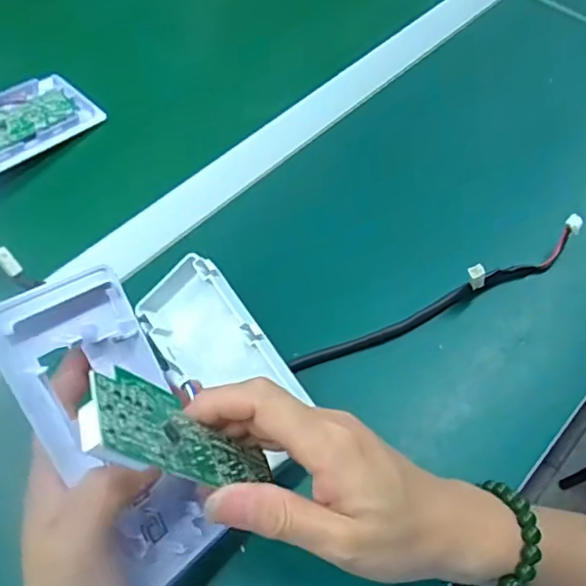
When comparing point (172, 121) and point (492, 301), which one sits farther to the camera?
point (172, 121)

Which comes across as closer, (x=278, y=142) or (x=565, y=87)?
(x=278, y=142)

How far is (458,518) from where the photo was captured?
0.234m

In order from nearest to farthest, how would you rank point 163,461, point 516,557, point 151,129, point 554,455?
point 163,461, point 516,557, point 151,129, point 554,455

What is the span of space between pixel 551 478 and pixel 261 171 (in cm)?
99.5

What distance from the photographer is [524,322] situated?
0.418m

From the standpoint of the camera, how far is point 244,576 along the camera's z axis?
0.309 m

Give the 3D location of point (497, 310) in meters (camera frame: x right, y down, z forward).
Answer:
(0.149, 0.016, 0.426)

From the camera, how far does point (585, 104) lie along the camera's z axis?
0.672 metres

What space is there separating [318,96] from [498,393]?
33.2cm

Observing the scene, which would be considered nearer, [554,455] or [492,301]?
[492,301]

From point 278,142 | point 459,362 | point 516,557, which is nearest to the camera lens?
point 516,557

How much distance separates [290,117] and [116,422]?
1.411ft

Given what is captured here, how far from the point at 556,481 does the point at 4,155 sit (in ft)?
3.694

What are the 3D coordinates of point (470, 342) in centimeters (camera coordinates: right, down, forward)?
(12.6, 3.8, 40.9)

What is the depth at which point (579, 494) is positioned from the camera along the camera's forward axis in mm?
1078

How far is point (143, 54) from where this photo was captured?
102.5cm

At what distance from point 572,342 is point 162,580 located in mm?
317

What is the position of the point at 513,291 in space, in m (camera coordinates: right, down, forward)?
(0.163, 0.002, 0.434)

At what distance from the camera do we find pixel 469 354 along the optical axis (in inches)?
15.91

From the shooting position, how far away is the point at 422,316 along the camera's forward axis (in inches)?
16.54

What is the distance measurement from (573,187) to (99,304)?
0.590 metres

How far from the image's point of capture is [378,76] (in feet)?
1.951
